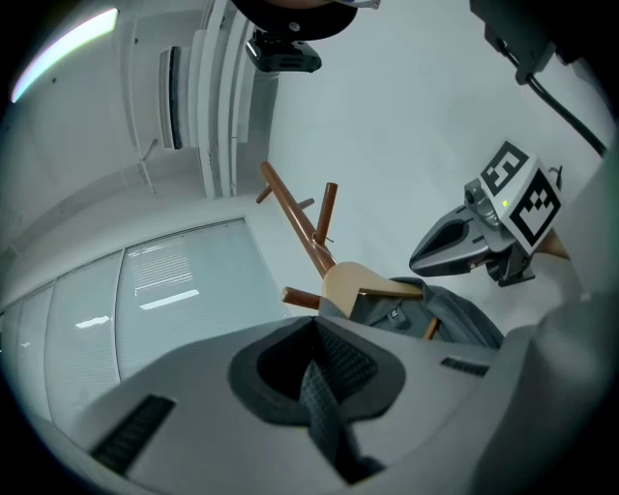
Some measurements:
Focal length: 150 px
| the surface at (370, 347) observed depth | 0.063 m |
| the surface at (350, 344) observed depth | 0.067 m |
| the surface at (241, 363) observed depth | 0.048 m |
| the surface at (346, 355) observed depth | 0.067 m |
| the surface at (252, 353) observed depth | 0.056 m |
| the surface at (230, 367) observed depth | 0.044 m |
